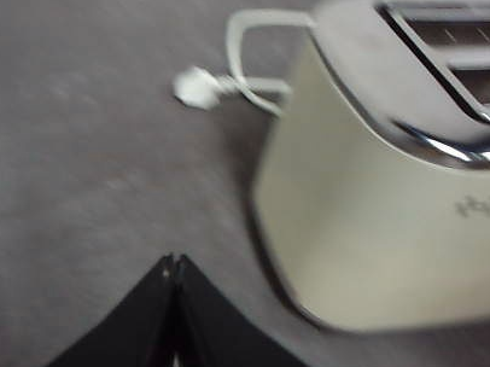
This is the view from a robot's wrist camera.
Q: What's the range from the camera to the toaster, in inches? Leave out the unit.
A: 10.5
Q: How far left/right must the TCP travel to sit in line with the toaster, in inches? Leave out the unit. Count right as positive.
A: 4.3
